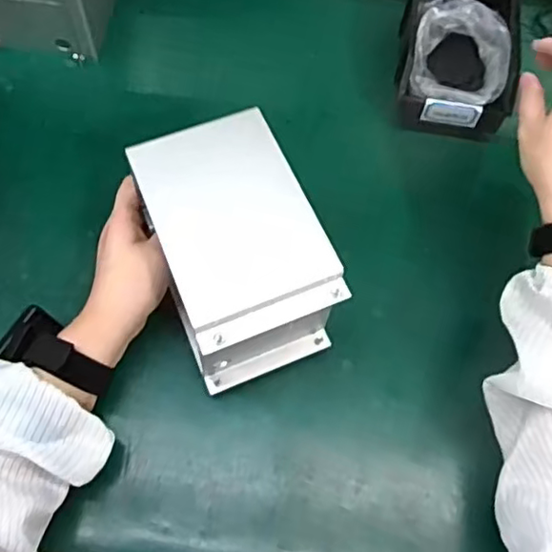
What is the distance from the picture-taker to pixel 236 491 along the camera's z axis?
0.465 metres

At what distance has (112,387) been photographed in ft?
1.585

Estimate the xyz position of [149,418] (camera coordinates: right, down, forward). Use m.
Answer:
(-0.097, 0.107, 0.479)

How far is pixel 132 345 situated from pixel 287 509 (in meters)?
0.168

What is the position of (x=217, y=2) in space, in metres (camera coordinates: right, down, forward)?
(-0.066, -0.312, 0.676)

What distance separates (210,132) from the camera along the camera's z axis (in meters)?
0.440

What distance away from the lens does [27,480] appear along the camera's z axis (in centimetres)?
39.6

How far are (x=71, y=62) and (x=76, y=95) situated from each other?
1.47 inches

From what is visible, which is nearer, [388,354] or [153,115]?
[388,354]

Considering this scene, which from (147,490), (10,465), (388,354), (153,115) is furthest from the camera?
(153,115)

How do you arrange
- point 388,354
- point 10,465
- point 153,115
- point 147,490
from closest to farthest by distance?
point 10,465 < point 147,490 < point 388,354 < point 153,115

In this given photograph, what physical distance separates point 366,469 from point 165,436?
0.153m

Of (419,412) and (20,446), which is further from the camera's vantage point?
(419,412)

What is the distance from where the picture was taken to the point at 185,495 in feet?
1.512

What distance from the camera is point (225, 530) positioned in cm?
45.2

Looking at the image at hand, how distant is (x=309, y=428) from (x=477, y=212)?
239 millimetres

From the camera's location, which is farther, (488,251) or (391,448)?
(488,251)

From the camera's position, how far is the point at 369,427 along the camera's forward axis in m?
0.490

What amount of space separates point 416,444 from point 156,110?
1.340 ft

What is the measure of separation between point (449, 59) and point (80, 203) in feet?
1.299

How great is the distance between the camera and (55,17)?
1.908ft

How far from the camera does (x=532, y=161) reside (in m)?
0.443

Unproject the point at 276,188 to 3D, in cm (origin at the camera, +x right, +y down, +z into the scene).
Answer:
(0.0, -6.2, 42.6)
